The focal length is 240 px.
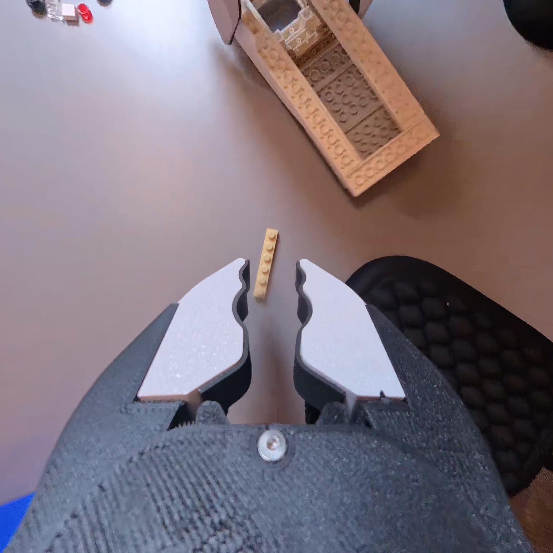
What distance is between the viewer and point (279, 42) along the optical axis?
15.7 centimetres

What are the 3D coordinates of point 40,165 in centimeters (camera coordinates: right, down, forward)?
(-15.8, -7.3, 16.1)

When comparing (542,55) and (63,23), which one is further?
(542,55)

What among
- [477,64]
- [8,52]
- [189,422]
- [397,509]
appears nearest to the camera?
[397,509]

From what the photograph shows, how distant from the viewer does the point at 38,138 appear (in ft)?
0.526

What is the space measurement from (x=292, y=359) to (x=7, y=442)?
0.199 metres

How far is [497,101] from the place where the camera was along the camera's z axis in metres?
0.183

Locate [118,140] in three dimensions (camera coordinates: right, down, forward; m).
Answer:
(-0.108, -0.092, 0.164)

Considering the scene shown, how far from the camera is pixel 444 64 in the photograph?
0.180 meters

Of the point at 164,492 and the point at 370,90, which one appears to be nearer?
the point at 164,492

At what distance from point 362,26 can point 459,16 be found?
0.288 ft

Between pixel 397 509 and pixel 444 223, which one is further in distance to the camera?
pixel 444 223

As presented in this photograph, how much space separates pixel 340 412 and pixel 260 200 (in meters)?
0.145

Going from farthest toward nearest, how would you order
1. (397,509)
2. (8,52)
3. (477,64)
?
(477,64) > (8,52) > (397,509)

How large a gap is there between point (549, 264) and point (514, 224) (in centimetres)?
4.1

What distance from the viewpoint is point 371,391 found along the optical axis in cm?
6.4

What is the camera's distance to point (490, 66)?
0.599 feet

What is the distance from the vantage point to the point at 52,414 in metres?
0.161

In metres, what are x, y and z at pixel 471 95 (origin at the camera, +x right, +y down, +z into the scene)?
(0.143, -0.133, 0.182)

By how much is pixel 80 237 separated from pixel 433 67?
277 millimetres

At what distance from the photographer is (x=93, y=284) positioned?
0.164 metres

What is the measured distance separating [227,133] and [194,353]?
0.156m

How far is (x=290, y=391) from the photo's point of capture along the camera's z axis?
0.570ft
